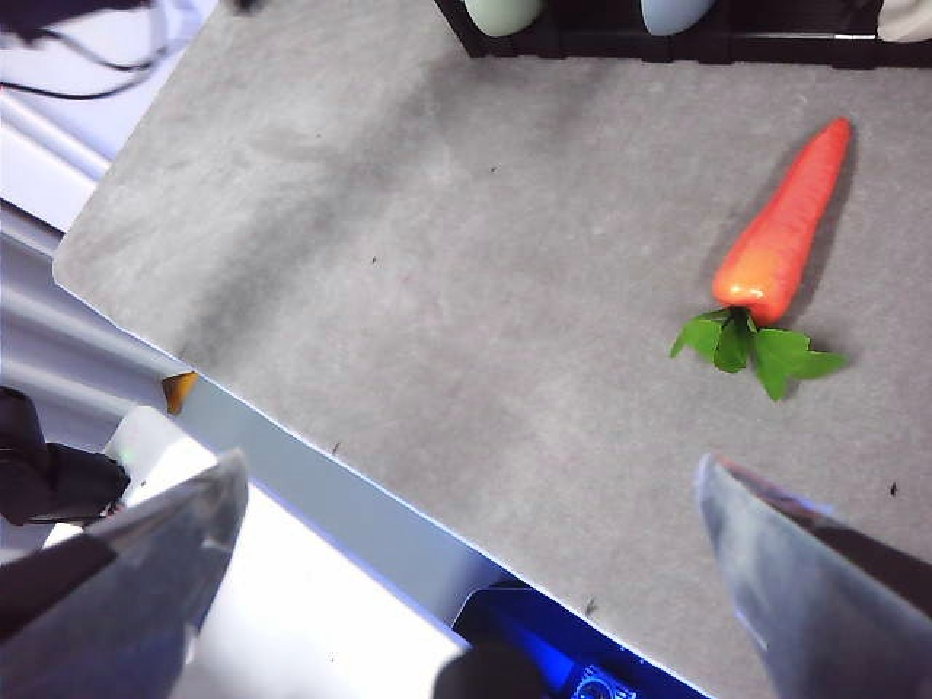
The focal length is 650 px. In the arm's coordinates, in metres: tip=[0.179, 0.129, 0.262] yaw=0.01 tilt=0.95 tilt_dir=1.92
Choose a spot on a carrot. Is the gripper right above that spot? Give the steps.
Carrot: pixel (782, 224)
Spot straight below the gripper: (682, 619)
Error right in the picture ≈ 0.088 m
Error up in the picture ≈ 0.193 m
Picture right, in the arm's axes = (cos(yaw), sin(yaw)) = (cos(0.01), sin(0.01)) = (1.000, 0.010)
Picture up, in the arm's axes = (-sin(yaw), cos(yaw)) = (-0.010, 1.000)
Move = error right × picture right + error up × picture up = 0.088 × (1.000, 0.010) + 0.193 × (-0.010, 1.000) = (0.086, 0.194) m
New position = tip + move = (0.179, 0.129) + (0.086, 0.194) = (0.265, 0.323) m
Length of the move = √(0.086² + 0.194²) = 0.212 m
Lined up (within 0.02 m)? 0.212 ≥ 0.02, so no
